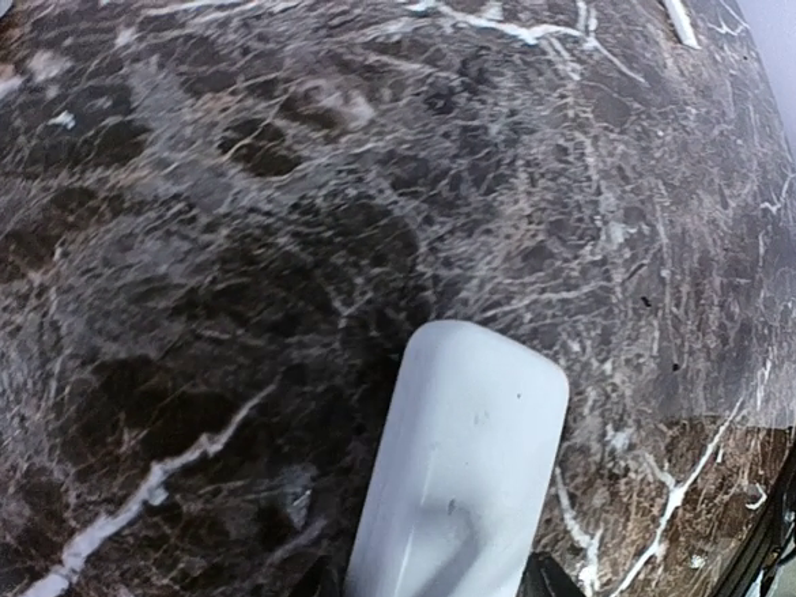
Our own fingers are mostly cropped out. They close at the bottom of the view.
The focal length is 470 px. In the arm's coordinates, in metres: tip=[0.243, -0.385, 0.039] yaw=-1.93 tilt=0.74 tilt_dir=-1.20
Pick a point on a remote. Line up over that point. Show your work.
Remote: pixel (463, 490)
Where the gripper would land: (434, 575)
Error right in the image ≈ 0.007 m
Error up in the image ≈ 0.020 m
Image right, in the arm's axes = (cos(yaw), sin(yaw)) = (cos(-1.93), sin(-1.93)) = (-0.352, -0.936)
Image up, in the arm's axes = (-sin(yaw), cos(yaw)) = (0.936, -0.352)
Move = error right · image right + error up · image up = 0.007 · (-0.352, -0.936) + 0.020 · (0.936, -0.352) = (0.016, -0.014) m
New position = tip + move = (0.243, -0.385) + (0.016, -0.014) = (0.259, -0.399) m
Length of the move = √(0.016² + (-0.014)²) = 0.021 m
Lined up to begin with (within 0.02 m)? 0.021 ≥ 0.02, so no
